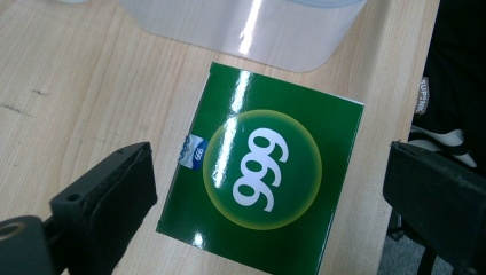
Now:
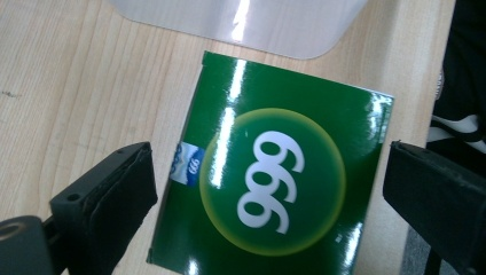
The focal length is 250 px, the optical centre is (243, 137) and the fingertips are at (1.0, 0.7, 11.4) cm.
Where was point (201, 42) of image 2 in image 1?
[209, 54]
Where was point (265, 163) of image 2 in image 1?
[257, 153]
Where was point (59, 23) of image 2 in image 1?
[86, 33]
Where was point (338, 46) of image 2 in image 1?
[330, 62]
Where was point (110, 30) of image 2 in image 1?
[130, 40]
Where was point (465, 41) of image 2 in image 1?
[448, 61]
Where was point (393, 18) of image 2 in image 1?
[379, 40]
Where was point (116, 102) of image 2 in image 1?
[132, 103]
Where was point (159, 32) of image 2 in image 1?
[173, 44]
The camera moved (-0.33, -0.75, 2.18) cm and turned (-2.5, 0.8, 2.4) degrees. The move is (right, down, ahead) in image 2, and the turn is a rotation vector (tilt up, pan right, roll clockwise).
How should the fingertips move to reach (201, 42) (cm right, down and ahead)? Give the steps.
In image 1: (209, 54)
Lens distortion: small
Corrected for the turn = (209, 54) rotated by (2.5, -0.8, -2.4) degrees = (201, 43)
Parallax in y = 43 - 42 = 1 px, too small to triangulate
Depth by eye ~ 18.2 cm
Right of the camera = (x - centre x) * depth / focal length = (201 - 243) * 18.2 / 250 = -3.1 cm
Down from the camera = (y - centre y) * depth / focal length = (42 - 137) * 18.2 / 250 = -6.9 cm
From the fingertips = (right, down, depth) - fingertips = (-3.1, -6.9, 18.2) - (1.0, 0.7, 11.4) = (-4.1, -7.6, 6.8) cm
Would the fingertips close on that exact spot? no
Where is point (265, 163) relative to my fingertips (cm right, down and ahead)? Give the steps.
In image 1: (257, 153)
Lens distortion: small
Corrected for the turn = (257, 153) rotated by (2.5, -0.8, -2.4) degrees = (254, 142)
Parallax in y = 142 - 163 = -21 px
Pixels from centre = 142 - 137 = 5 px
Depth = (focal length * move down - pixels from centre * move ahead) / parallax = (250 * (-0.75) - 5 * 2.18) / (-21) = (-187.5 - 10.9) / (-21) = -198.4 / (-21) = 9.4 cm
Right of the camera = (x - centre x) * depth / focal length = (265 - 243) * 9.4 / 250 = 0.8 cm
Down from the camera = (y - centre y) * depth / focal length = (163 - 137) * 9.4 / 250 = 1.0 cm
From the fingertips = (right, down, depth) - fingertips = (0.8, 1.0, 9.4) - (1.0, 0.7, 11.4) = (-0.2, 0.3, -2.0) cm
Would the fingertips close on that exact spot? yes
